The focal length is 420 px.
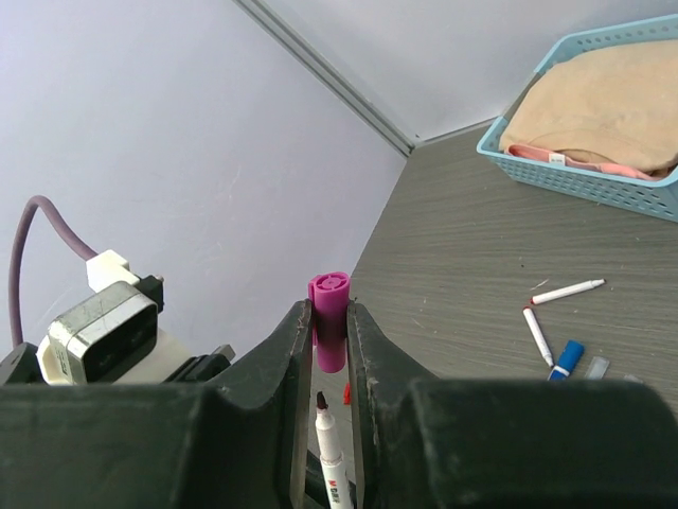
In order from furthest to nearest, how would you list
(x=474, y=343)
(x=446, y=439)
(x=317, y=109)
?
(x=317, y=109) > (x=474, y=343) > (x=446, y=439)

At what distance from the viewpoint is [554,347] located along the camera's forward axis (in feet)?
1.490

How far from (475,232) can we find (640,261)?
246 millimetres

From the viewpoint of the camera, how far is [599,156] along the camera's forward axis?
46.1 centimetres

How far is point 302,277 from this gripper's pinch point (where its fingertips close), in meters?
0.734

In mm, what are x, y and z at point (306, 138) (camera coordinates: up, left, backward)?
(258, 57, -886)

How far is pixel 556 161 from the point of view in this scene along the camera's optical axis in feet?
1.628

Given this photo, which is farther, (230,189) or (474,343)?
(230,189)

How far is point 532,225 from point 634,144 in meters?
0.163

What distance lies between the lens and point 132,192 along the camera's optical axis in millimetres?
718

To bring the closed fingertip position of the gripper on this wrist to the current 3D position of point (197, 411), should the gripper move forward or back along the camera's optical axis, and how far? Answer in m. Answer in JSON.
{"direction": "back", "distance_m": 0.112}

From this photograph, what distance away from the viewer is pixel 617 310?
1.391ft

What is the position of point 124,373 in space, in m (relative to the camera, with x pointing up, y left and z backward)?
(-0.059, 0.108, -0.213)

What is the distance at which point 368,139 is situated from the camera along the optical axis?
96.5cm

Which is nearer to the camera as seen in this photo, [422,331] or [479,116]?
[422,331]

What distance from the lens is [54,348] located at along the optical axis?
0.616ft

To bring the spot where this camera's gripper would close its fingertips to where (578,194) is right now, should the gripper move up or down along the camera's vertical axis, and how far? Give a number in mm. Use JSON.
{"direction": "up", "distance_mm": 100}

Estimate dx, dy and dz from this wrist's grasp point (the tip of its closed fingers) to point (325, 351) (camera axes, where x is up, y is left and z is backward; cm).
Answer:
(-1.5, 0.1, 0.0)

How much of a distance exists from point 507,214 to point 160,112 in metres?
0.614

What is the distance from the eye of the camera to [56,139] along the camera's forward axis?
66.2 centimetres

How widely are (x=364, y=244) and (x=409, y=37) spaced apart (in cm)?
42.8

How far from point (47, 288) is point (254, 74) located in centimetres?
54.1

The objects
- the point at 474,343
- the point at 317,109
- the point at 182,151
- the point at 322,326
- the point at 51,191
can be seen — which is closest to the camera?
the point at 322,326

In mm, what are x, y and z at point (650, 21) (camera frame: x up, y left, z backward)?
(278, -372, -483)

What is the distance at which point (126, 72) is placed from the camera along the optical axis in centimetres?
71.2

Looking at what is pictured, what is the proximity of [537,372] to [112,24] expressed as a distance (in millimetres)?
835

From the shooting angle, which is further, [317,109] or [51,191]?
[317,109]
